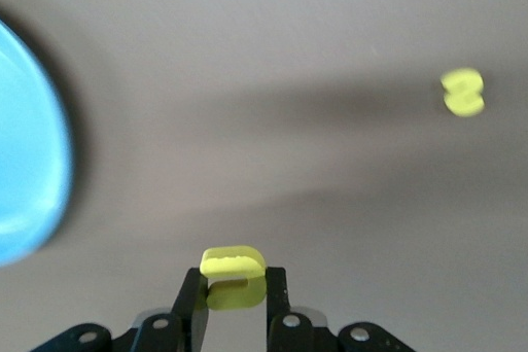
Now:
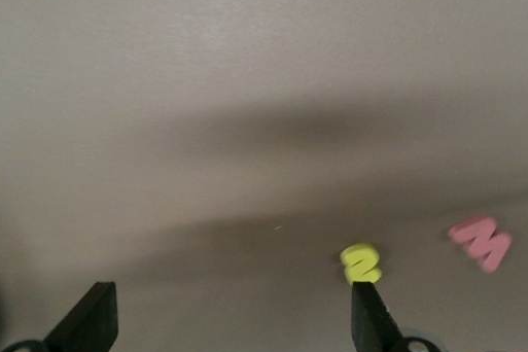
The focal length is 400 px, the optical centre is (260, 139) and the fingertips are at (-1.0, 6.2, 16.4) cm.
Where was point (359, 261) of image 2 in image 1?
[460, 88]
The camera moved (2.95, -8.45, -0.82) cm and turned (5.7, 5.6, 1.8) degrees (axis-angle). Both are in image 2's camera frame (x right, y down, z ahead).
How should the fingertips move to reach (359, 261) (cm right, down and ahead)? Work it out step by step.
Same point in image 1: (460, 88)
Lens distortion: small
Corrected for the turn = (460, 88) rotated by (-5.7, -5.6, -1.8) degrees = (411, 124)
Parallax in y = 124 - 261 = -137 px
Pixels from centre = 124 - 139 = -15 px
Depth = (focal length * move down - pixels from centre * move ahead) / parallax = (400 * (-8.45) - (-15) * (-0.82)) / (-137) = (-3380 - 12.3) / (-137) = -3392.3 / (-137) = 24.8 cm
Right of the camera = (x - centre x) * depth / focal length = (359 - 260) * 24.8 / 400 = 6.1 cm
Down from the camera = (y - centre y) * depth / focal length = (261 - 139) * 24.8 / 400 = 7.6 cm
Offset = (right, down, depth) - fingertips = (6.1, 7.6, 24.8) - (-1.0, 6.2, 16.4) = (7.1, 1.4, 8.4) cm
Would the fingertips close on that exact spot? no
